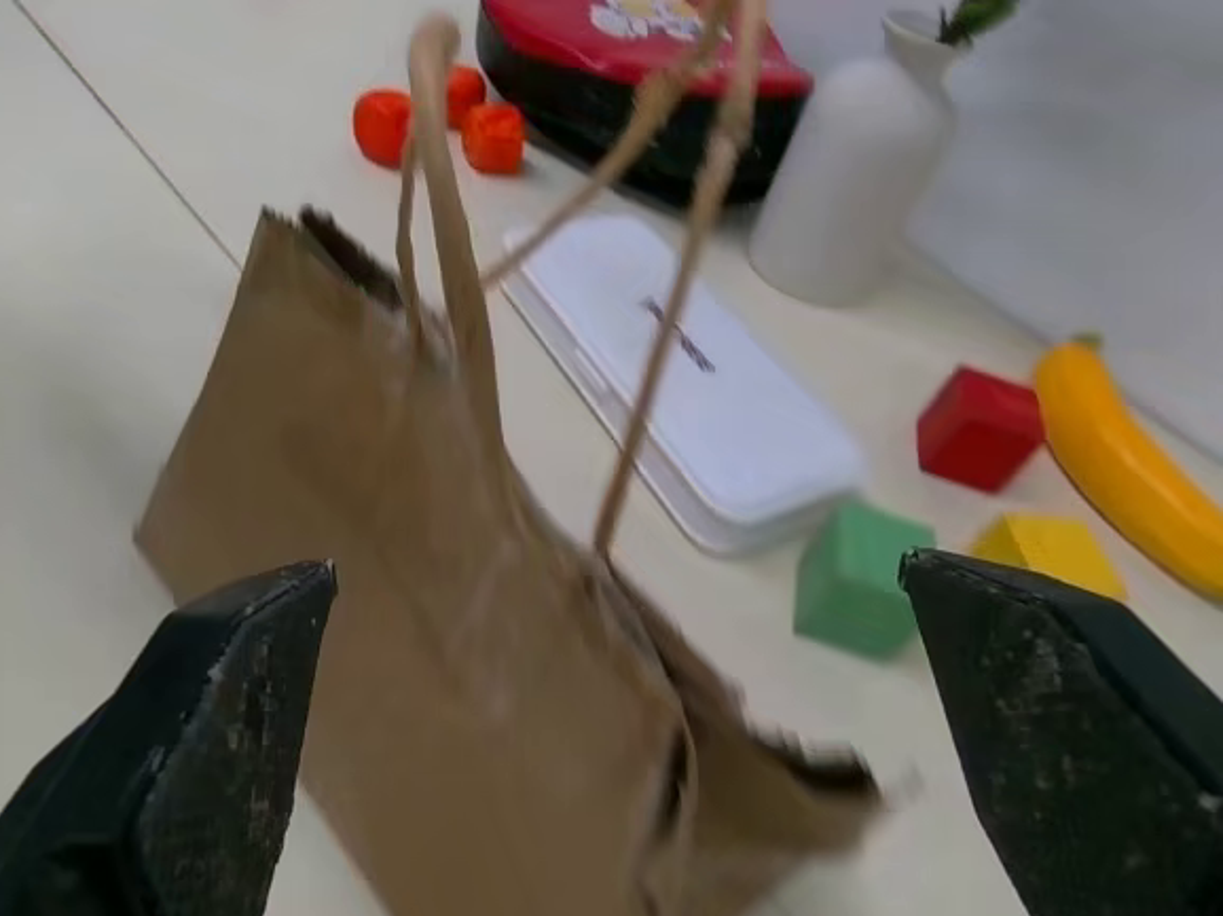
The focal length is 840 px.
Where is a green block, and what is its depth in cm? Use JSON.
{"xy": [853, 608], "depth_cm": 32.0}
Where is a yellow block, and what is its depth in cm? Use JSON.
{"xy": [1056, 548], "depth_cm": 34.5}
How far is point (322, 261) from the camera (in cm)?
21.4
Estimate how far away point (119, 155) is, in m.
0.453
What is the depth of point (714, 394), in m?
0.378
